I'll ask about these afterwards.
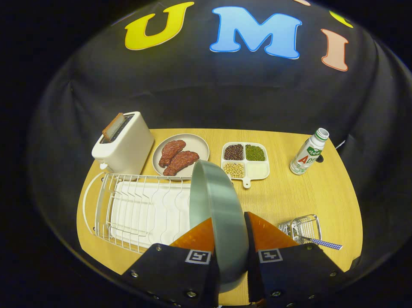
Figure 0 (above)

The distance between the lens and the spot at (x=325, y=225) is 0.25 m.
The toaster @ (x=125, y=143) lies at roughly 0.36 m from the camera.
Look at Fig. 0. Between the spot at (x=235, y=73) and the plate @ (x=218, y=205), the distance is 0.54 m.
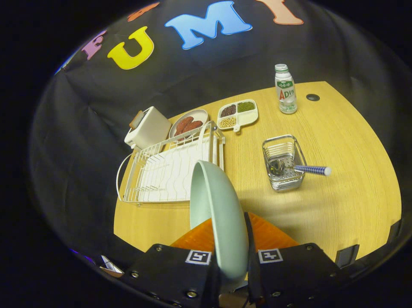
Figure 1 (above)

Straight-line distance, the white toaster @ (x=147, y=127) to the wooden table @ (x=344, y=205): 0.70 m.
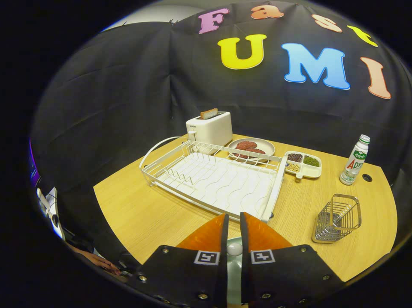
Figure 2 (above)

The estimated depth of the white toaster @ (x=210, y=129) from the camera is 0.53 m.
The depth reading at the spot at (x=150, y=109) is 0.87 m.
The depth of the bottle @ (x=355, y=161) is 0.24 m.
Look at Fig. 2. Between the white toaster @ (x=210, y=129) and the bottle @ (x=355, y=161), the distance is 0.53 m.
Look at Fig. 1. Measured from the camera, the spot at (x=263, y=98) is 0.51 m away.
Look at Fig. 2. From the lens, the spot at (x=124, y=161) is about 0.85 m away.
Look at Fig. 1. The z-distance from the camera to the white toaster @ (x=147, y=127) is 0.55 m.
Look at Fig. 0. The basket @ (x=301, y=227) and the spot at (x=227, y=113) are 0.58 m apart.
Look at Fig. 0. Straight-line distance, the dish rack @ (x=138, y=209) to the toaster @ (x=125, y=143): 0.22 m.
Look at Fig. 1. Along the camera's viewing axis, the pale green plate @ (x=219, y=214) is 0.09 m out.
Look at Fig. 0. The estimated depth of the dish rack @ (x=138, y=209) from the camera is 0.35 m.
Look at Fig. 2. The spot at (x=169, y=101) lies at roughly 0.95 m from the camera.
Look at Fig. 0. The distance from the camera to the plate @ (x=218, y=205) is 0.09 m.
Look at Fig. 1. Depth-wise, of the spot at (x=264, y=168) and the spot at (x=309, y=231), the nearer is the spot at (x=309, y=231).
